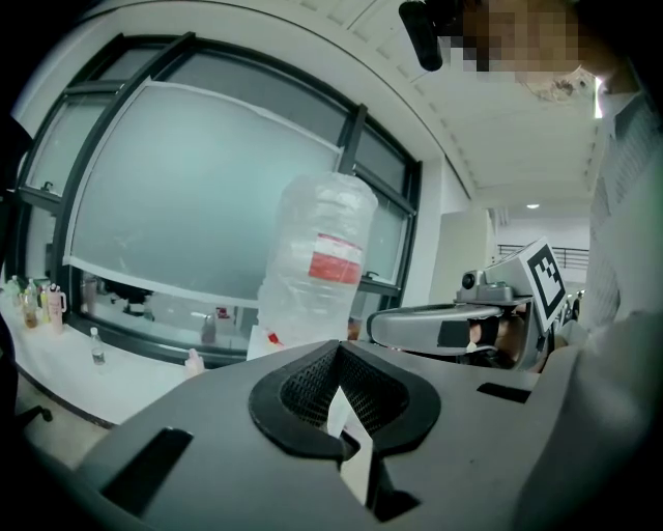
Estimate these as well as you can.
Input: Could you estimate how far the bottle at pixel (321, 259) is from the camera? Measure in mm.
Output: 341
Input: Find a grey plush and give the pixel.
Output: no grey plush in this image
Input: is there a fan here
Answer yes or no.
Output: no
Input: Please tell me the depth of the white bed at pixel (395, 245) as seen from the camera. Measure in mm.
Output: not visible
